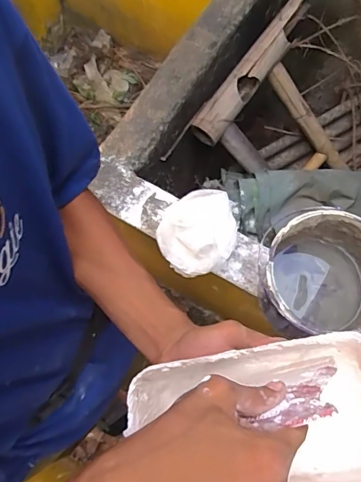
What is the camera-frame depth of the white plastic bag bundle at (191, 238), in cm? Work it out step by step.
Edge pixels: (196, 190), (196, 276)
Real span across the view ~ 16.2 cm
Span in pixels = 276 - 190 = 86 px
Focal length ~ 420 px
Distance from the camera = focal length * real span / span in pixels = 420 * 16.2 / 86 = 79.1 cm
